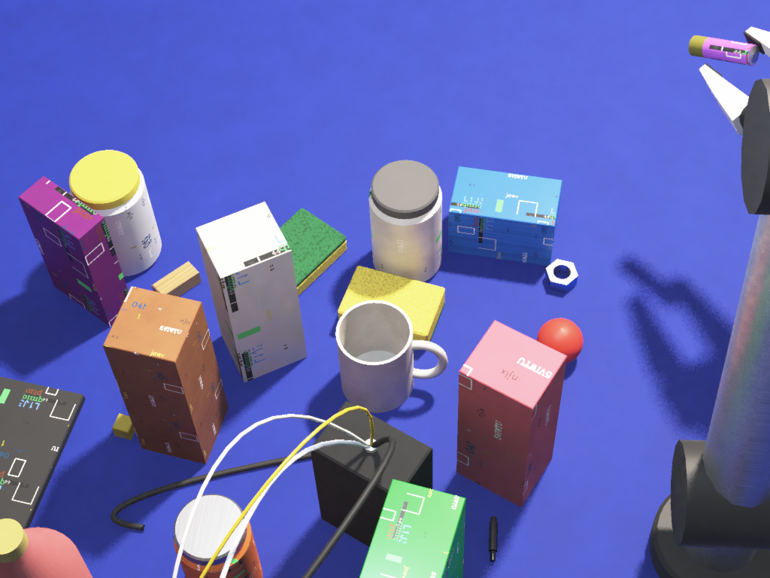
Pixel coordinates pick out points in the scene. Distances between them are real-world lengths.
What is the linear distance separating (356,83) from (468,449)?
582mm

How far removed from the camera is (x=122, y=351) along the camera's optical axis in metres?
1.26

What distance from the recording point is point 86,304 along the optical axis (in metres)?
1.52

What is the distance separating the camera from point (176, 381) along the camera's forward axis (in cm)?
127.9

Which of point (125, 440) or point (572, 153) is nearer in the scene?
point (125, 440)

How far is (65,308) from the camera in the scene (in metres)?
1.54

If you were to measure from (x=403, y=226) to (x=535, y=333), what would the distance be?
7.69 inches

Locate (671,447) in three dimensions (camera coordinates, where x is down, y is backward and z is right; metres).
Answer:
(0.166, -1.410, 0.300)

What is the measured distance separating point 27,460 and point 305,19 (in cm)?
71.2

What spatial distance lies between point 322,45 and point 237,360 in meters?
0.51

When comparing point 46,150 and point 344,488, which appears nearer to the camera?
point 344,488

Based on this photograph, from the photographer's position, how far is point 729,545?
47.95 inches

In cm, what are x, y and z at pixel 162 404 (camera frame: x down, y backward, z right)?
(11.4, -132.9, -22.0)

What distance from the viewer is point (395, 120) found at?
1.69 metres

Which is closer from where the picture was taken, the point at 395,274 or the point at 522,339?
the point at 522,339

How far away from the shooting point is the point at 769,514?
119.0 cm

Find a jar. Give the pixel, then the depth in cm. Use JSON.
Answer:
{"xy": [406, 220], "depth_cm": 144.0}

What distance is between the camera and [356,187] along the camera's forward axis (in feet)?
5.33
